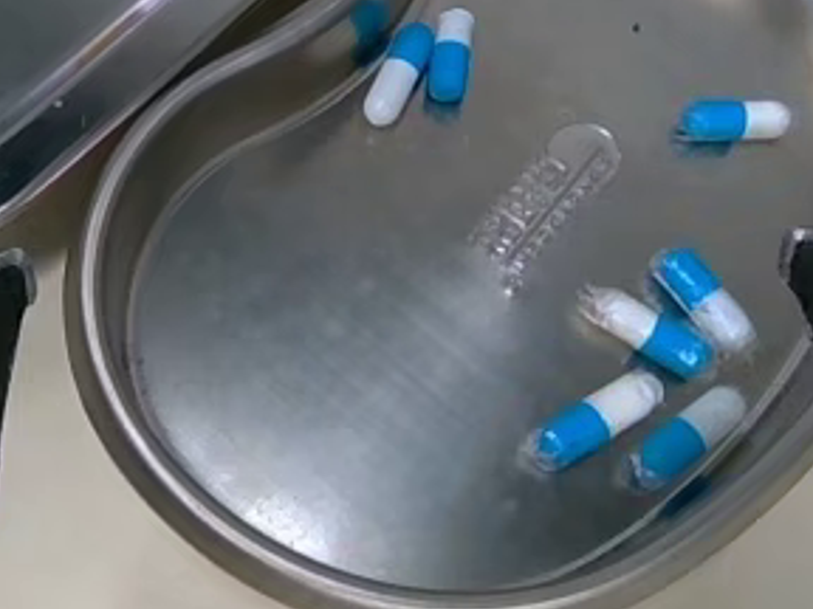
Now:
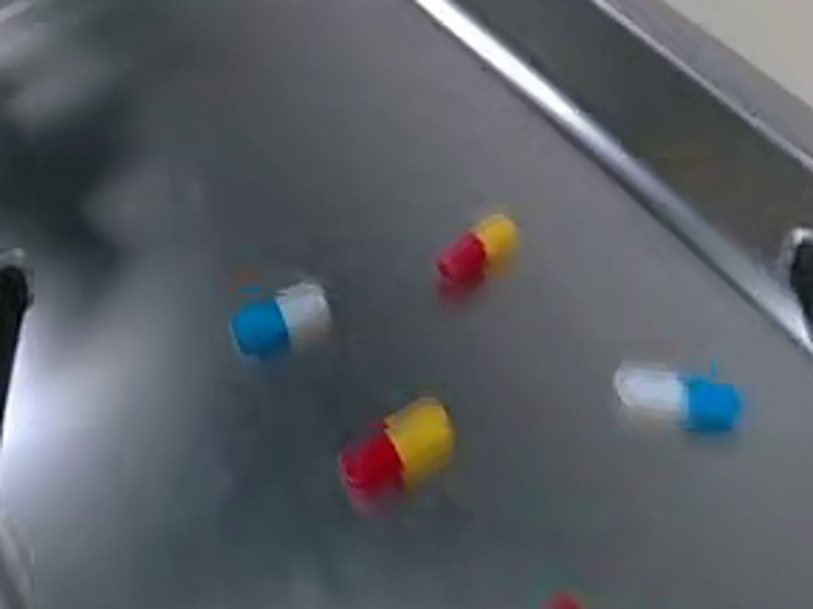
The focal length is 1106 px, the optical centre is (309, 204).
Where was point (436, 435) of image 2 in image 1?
out of view
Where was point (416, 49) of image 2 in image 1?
out of view
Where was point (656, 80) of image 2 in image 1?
out of view
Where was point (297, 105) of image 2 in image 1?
out of view
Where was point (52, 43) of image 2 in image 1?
out of view
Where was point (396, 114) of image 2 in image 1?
out of view
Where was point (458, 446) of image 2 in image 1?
out of view
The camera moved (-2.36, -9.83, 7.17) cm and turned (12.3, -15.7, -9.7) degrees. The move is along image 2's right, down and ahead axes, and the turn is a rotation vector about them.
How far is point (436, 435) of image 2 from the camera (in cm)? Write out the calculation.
In image 1: out of view, so can't triangulate
Estimated depth ≈ 20.7 cm
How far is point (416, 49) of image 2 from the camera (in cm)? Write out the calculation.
In image 1: out of view, so can't triangulate
Estimated depth ≈ 27.7 cm
